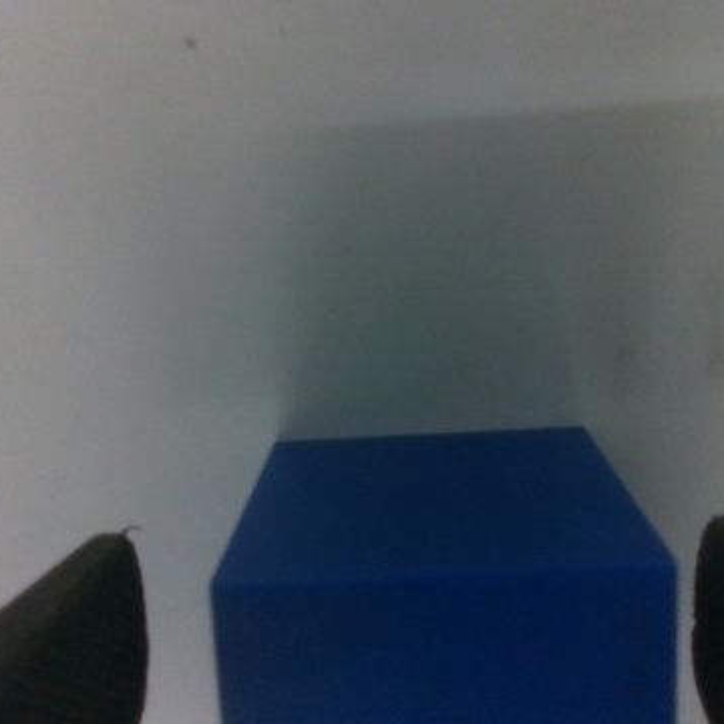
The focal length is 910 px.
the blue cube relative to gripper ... Right 0.3cm / up 1.0cm / back 1.1cm.
